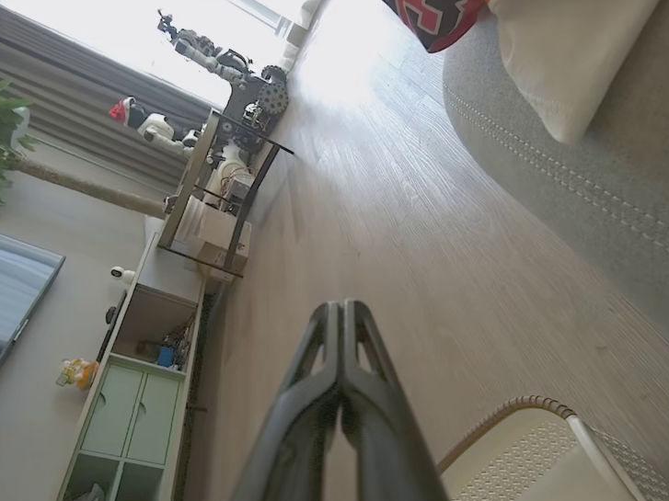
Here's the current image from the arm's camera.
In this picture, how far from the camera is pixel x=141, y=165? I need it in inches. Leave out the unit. 154.8
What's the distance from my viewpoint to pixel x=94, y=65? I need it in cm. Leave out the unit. 361.0
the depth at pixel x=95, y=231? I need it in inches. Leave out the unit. 122.7
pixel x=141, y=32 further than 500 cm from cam no
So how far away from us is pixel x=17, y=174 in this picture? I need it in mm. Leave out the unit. 3195
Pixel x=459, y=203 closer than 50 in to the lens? yes
